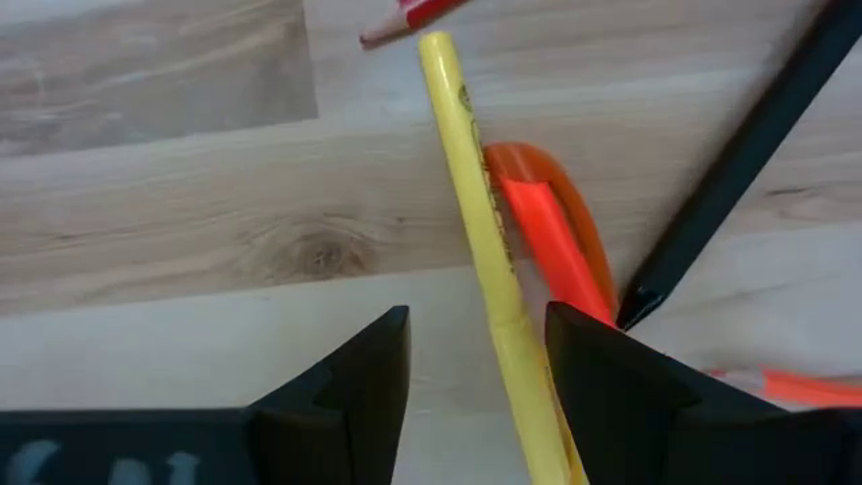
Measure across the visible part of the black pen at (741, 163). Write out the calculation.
True span: about 1.1 cm
Endpoints: (722, 150), (757, 175)
Span in the image = sqrt((757 - 722)^2 + (175 - 150)^2) = 43 px
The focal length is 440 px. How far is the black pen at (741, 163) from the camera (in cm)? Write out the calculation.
Distance from the camera = focal length * true span / span in the image = 440 * 1.1 / 43 = 11.3 cm
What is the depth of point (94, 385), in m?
0.13
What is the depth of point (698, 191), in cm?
11.6
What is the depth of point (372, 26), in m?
0.11
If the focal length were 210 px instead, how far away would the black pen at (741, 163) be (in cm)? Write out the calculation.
Distance from the camera = focal length * true span / span in the image = 210 * 1.1 / 43 = 5.4 cm
